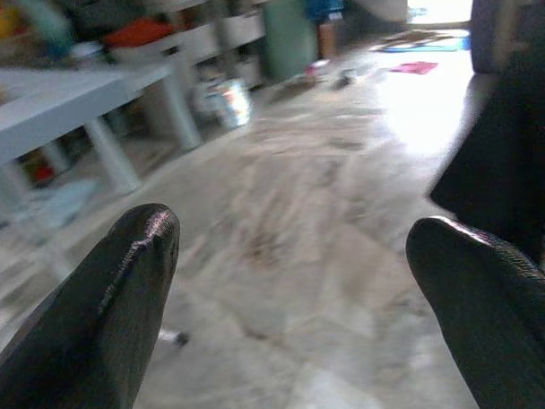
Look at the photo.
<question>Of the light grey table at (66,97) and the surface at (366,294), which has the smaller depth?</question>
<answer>the light grey table at (66,97)</answer>
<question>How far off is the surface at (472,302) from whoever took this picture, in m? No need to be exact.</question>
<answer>Somewhere near 0.08 meters.</answer>
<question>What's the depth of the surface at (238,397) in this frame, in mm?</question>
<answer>Roughly 872 millimeters from the viewpoint.</answer>
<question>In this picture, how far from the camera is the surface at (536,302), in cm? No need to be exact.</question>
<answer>Approximately 6 centimeters.</answer>
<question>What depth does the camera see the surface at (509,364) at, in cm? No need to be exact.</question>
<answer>Depth: 7 centimeters.</answer>
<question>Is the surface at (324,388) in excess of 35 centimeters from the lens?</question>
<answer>Yes.</answer>
